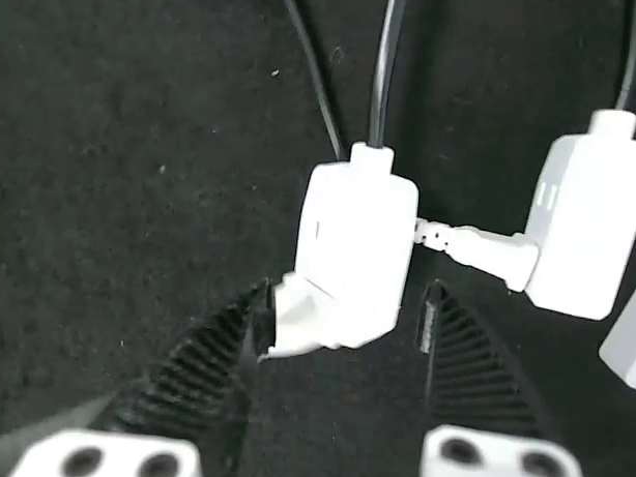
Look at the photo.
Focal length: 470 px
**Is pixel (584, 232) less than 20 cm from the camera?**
Yes.

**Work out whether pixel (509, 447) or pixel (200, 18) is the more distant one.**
That would be pixel (200, 18).

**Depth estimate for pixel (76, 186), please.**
It's about 15.7 cm away.

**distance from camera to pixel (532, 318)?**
That's 16.2 cm.

